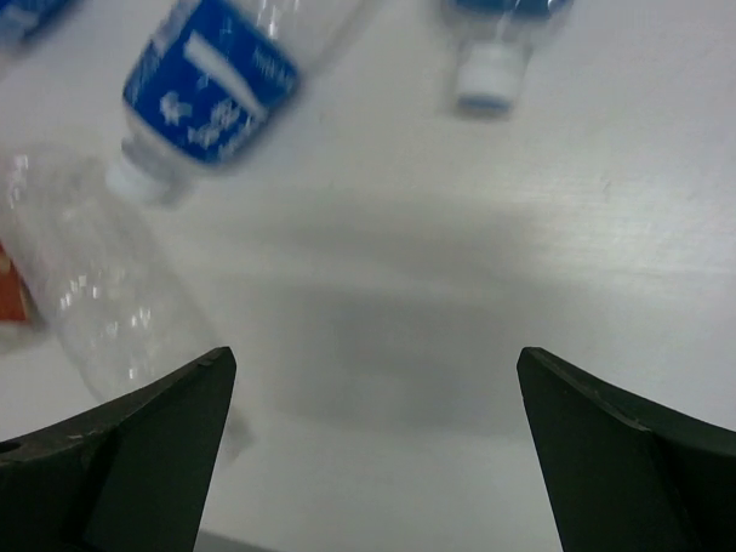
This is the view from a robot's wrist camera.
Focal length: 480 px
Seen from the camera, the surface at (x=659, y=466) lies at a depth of 7.1 cm.
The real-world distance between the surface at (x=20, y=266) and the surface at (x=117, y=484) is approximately 32.7 cm.
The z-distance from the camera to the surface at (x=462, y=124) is 24.8 cm.
